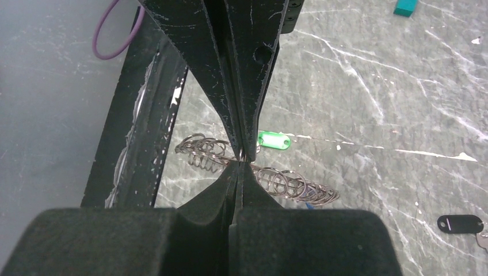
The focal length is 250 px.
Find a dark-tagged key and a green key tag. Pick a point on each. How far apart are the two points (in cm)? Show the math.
Dark-tagged key: at (453, 223), depth ≈ 31.2 cm
Green key tag: at (273, 140), depth ≈ 36.9 cm
Offset across the image ≈ 24.5 cm
Depth offset = 36.9 − 31.2 = 5.7 cm
Straight-line distance = √(offset across the image² + depth offset²) = √(24.5² + 5.7²) = 25.2 cm
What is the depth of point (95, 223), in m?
0.032
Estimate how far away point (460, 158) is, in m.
0.331
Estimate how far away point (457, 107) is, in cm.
34.7
